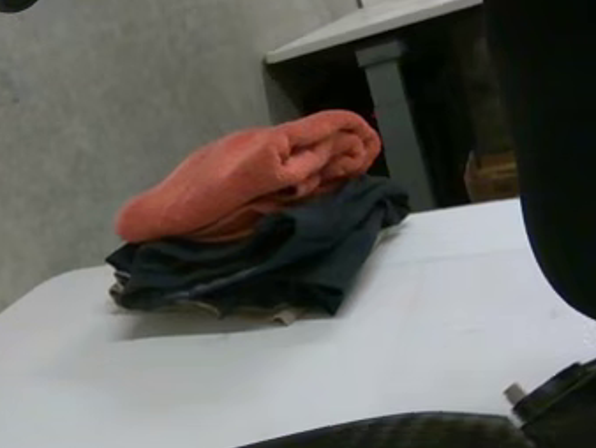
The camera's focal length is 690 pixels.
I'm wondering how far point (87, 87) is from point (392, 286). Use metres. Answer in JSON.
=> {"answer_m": 0.702}
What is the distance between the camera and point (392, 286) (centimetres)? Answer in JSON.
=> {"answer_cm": 59.8}
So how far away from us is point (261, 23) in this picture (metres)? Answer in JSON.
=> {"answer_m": 1.822}
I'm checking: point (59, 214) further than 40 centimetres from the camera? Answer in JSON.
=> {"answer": true}
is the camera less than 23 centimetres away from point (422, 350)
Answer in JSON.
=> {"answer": false}
